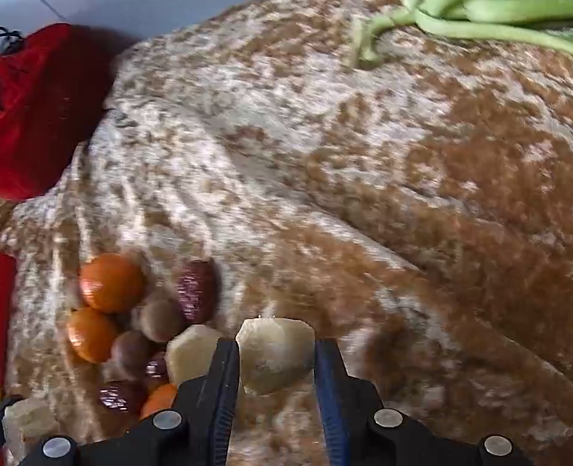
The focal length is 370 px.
**Question:** What depth does the camera see point [346, 55] at? I need it in mm.
**Answer:** Approximately 195mm

**Question:** Point [427, 112] and point [71, 165]: how much farther off is the second one? I need it in mm.
**Answer:** Approximately 105mm

**Question:** Tell me the distance from the viewpoint to point [162, 267]. I need it in mm.
**Answer:** Approximately 193mm

